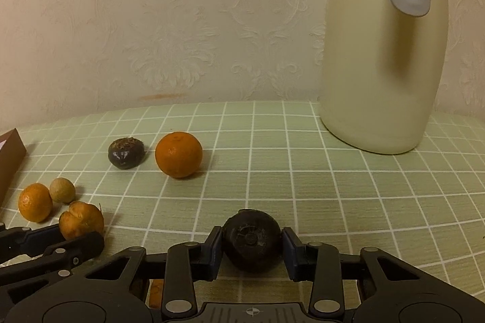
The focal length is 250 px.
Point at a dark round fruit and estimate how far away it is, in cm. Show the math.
Location: (252, 243)
Endpoints: (252, 209), (252, 272)
Apparent size = 272 − 209 = 63 px
Physical size ≈ 3.5 cm
Distance from the camera = focal length × physical size / apparent size = 250 × 3.5 / 63 = 13.9 cm
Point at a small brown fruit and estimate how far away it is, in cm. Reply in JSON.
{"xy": [83, 218], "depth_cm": 15.6}
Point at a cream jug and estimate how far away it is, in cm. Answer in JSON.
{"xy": [387, 9], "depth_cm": 15.1}
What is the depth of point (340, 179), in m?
0.221
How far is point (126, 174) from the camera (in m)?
0.238
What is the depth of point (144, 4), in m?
0.269
